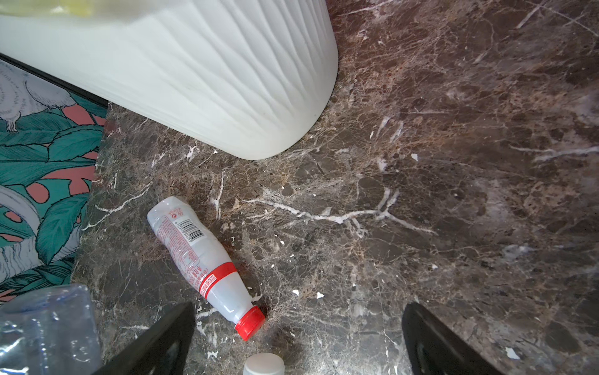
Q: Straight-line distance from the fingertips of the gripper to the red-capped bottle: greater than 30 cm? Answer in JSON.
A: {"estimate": false}
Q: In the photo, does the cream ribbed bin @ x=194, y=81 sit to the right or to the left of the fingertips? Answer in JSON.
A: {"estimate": "left"}
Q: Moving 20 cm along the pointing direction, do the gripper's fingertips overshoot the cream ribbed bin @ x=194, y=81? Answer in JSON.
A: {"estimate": true}
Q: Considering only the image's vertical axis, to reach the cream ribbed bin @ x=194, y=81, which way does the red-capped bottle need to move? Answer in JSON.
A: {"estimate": "up"}
